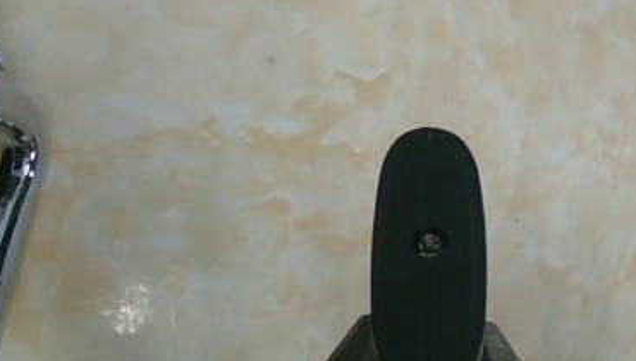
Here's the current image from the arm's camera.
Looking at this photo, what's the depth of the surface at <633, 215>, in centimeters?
40.6

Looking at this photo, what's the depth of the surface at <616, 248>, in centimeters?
39.3

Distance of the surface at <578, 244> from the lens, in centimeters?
37.2

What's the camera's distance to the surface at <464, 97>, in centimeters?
32.4

